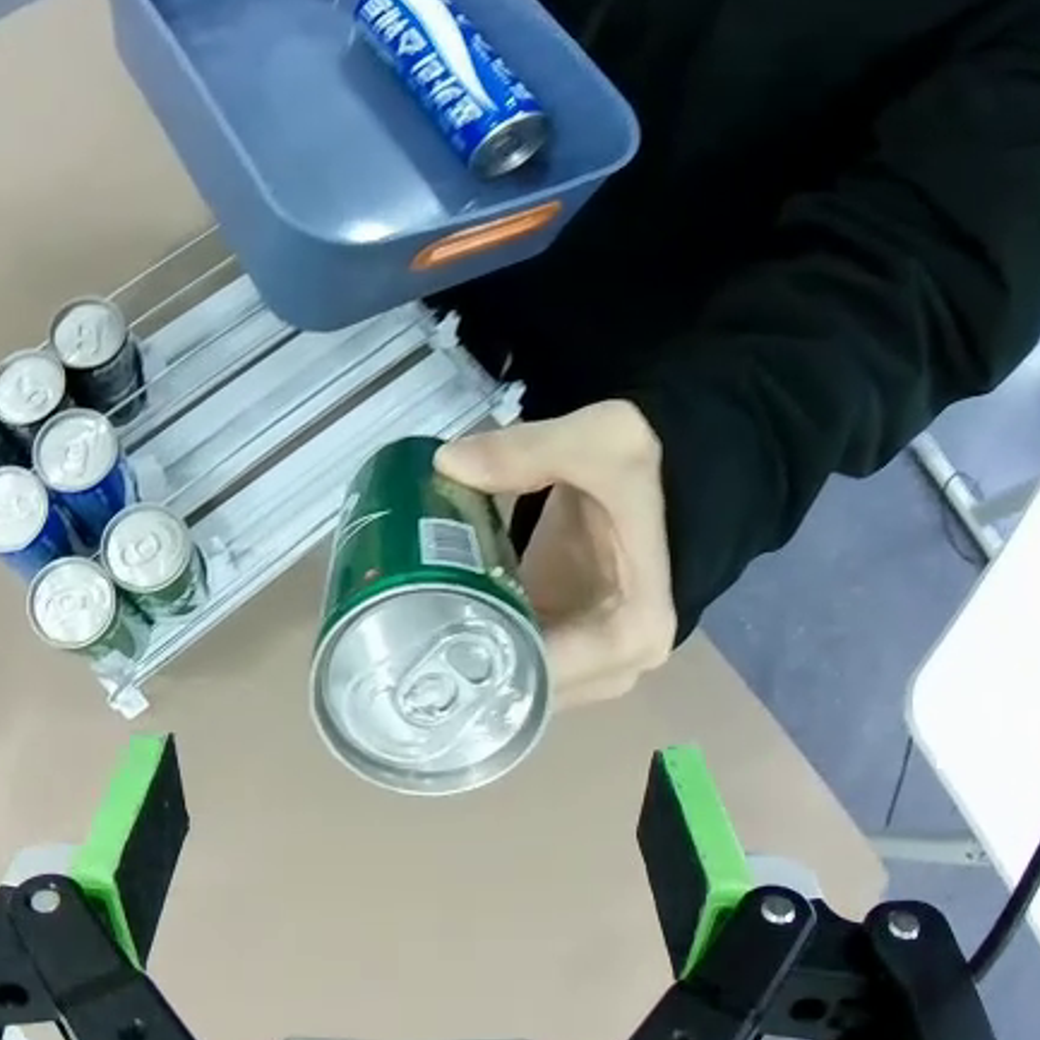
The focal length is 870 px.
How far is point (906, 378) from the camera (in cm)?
36.7
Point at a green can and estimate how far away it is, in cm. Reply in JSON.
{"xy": [428, 654], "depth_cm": 17.2}
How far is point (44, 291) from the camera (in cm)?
66.2
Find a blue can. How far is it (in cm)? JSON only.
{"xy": [486, 114], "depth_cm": 41.8}
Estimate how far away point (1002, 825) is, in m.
0.639
